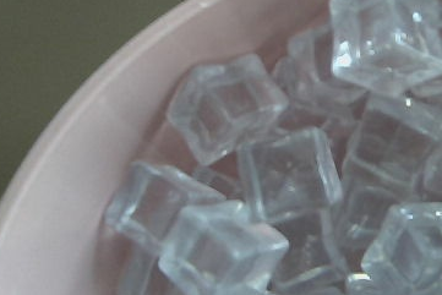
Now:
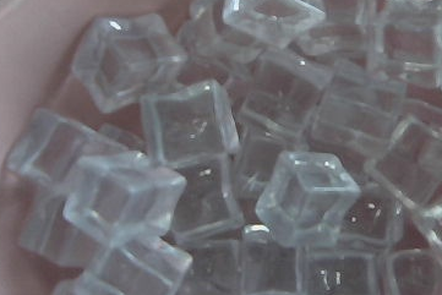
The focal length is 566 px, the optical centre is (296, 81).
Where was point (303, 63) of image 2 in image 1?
[410, 103]
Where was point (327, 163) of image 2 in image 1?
[438, 213]
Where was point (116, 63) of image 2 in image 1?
[216, 114]
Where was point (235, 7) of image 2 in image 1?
[347, 61]
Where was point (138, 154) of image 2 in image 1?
[238, 206]
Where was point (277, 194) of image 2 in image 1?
[385, 246]
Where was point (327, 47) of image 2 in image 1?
[441, 88]
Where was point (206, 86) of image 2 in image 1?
[306, 133]
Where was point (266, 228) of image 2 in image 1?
[370, 279]
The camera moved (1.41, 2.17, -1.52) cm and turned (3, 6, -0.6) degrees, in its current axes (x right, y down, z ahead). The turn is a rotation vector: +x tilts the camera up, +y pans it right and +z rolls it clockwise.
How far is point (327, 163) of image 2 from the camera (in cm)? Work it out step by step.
In image 1: (438, 213)
Lens distortion: small
With the camera's turn undone = (438, 213) rotated by (-3, -6, 0.6) degrees = (376, 243)
Shift in y = 243 - 163 = 80 px
Pixels from centre = 243 - 81 = 162 px
Depth = (focal length × move down - pixels from centre × move ahead) / shift = (566 × 2.17 - 162 × (-1.52)) / 80 = (1228.22 - (-246.24)) / 80 = 1474.46 / 80 = 18.4 cm
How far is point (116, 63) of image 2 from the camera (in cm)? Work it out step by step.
In image 1: (216, 114)
Lens distortion: small
With the camera's turn undone = (216, 114) rotated by (-3, -6, 0.6) degrees = (153, 144)
Shift in y = 144 - 63 = 81 px
Pixels from centre = 144 - 81 = 63 px
Depth = (focal length × move down - pixels from centre × move ahead) / shift = (566 × 2.17 - 63 × (-1.52)) / 81 = (1228.22 - (-95.76)) / 81 = 1323.98 / 81 = 16.3 cm
